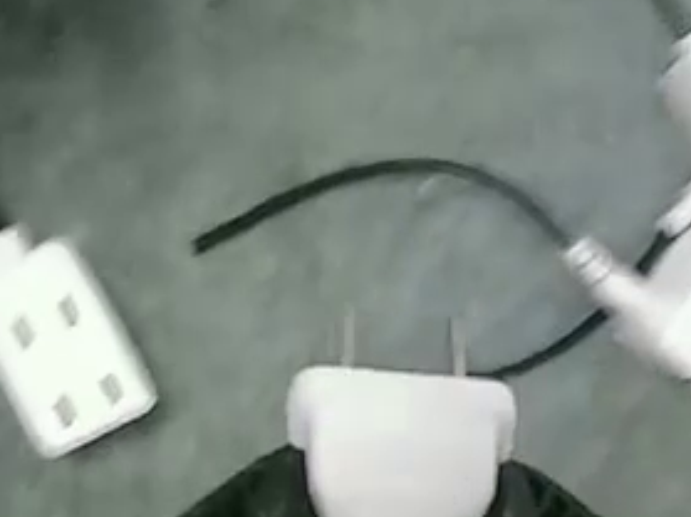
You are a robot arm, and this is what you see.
(1) What's the depth to the outlet socket at (55, 345) (millimeters)?
Solution: 294
(2) Next, the distance between the point at (652, 471) and the plug at (402, 463). Report lengths in millimeters.
Solution: 268
(3) Tell me if the plug at (402, 463) is nearer to the camera than 300 mm. Answer yes or no.
Solution: yes
(4) Estimate the distance between the camera and the point at (652, 471). Report lengths in millimeters.
Solution: 373
(5) Give me the range from the camera to the point at (38, 236). Report lengths in millimeters.
Solution: 312
(6) Checking: how far is the point at (603, 129) from my camera right now (millimeters)?
Solution: 384
